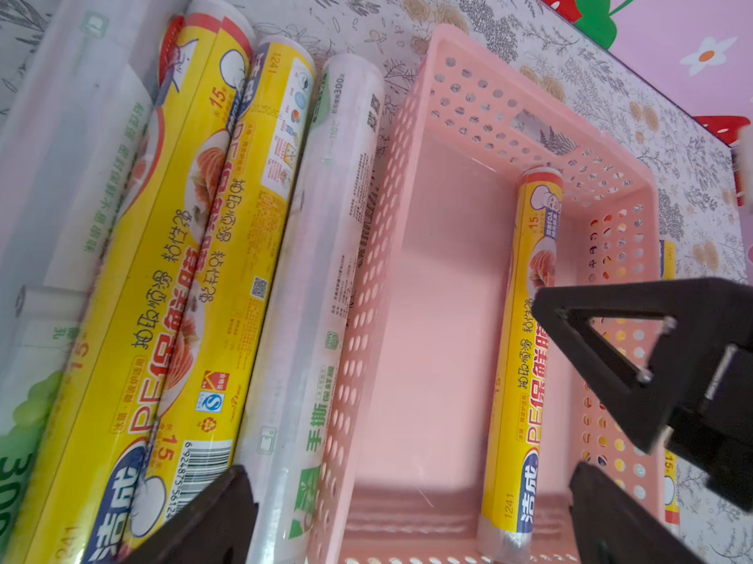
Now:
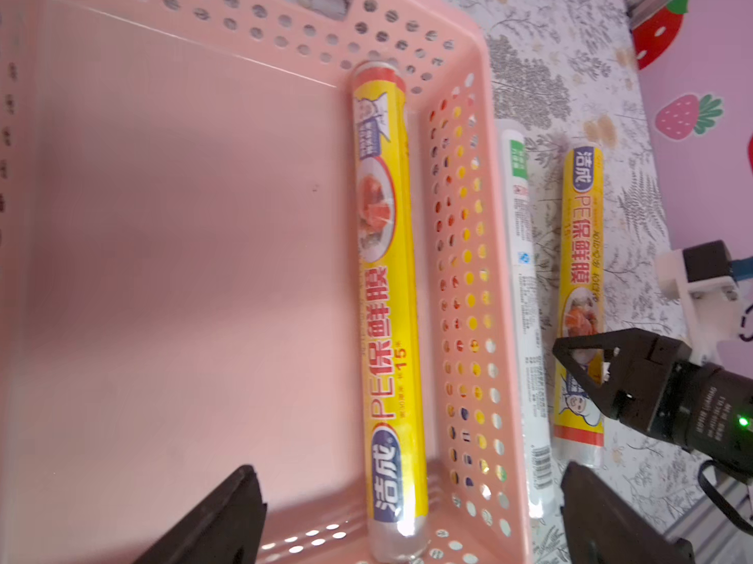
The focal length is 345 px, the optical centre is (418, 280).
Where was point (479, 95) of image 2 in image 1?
[648, 222]
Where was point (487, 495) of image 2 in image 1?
hidden
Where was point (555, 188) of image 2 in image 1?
hidden
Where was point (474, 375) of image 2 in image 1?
[615, 430]
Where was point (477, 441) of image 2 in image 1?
hidden
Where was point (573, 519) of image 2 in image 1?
on the gripper
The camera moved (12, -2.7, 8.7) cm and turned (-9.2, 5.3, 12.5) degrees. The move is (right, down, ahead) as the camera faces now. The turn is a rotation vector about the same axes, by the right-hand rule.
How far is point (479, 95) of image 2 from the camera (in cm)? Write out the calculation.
Same point in image 1: (648, 222)
Lens distortion: small, but non-square pixels can throw off triangulation
Estimated depth ≈ 23.3 cm
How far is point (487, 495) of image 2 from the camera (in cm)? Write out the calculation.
Same point in image 1: hidden, so can't triangulate
Estimated depth ≈ 22.7 cm
